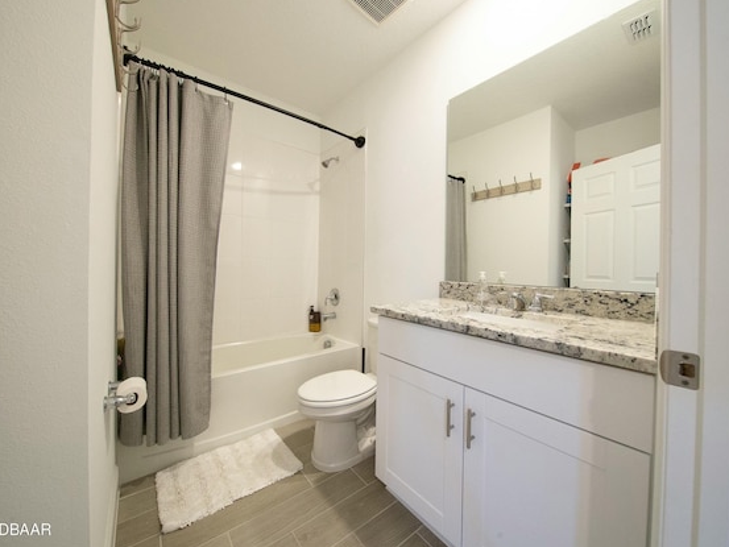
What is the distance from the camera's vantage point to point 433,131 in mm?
1557

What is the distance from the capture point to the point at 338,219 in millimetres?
2275

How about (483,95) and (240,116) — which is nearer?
(483,95)

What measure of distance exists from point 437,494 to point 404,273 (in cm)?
113

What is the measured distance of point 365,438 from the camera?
152 cm

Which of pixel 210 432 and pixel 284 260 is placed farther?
pixel 284 260

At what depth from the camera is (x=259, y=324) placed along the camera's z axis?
2.23m

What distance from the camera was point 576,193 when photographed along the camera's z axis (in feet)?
3.61

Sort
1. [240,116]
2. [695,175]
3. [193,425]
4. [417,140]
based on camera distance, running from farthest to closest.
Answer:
[240,116]
[417,140]
[193,425]
[695,175]

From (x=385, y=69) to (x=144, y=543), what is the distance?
9.13ft

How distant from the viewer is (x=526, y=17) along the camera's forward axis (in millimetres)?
1168

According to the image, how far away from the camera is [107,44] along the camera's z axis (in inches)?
27.2

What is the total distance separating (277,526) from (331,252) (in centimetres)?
178

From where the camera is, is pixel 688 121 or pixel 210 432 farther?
pixel 210 432

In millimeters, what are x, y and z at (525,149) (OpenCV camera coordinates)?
(793, -608, 1264)

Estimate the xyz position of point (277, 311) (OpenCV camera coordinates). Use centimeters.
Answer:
(-76, 34, 233)

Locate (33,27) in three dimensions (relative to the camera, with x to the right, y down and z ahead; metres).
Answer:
(-0.53, -0.39, 0.42)

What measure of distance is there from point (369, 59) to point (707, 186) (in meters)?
2.01

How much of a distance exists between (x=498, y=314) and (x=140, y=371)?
1717 mm

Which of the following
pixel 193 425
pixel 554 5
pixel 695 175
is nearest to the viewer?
pixel 695 175

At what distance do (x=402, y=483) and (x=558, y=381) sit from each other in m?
0.80

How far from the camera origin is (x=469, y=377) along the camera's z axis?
0.85 metres

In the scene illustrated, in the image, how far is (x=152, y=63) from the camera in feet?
4.39
